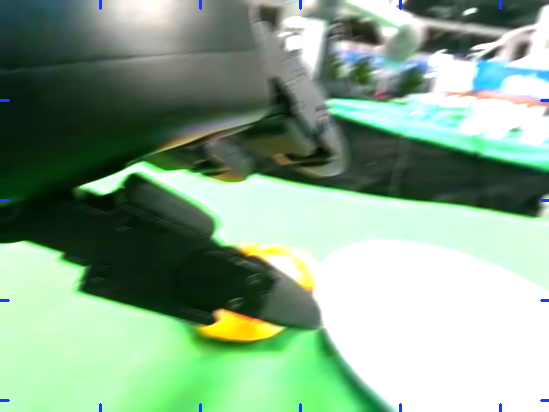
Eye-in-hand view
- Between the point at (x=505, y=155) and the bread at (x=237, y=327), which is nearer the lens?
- the bread at (x=237, y=327)
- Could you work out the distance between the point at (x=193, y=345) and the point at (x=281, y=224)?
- about 20.7 cm
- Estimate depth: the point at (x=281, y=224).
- about 39.6 cm
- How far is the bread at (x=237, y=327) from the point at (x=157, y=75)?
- about 16.6 cm
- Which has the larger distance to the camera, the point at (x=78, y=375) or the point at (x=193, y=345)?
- the point at (x=193, y=345)
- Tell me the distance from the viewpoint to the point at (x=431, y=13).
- about 525.1 cm
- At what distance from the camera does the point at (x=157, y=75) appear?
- about 6.2 cm
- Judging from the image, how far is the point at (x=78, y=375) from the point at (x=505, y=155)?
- about 92.2 cm
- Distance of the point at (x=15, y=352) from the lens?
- about 18.6 cm
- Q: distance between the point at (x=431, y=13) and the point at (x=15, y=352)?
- about 648.1 cm
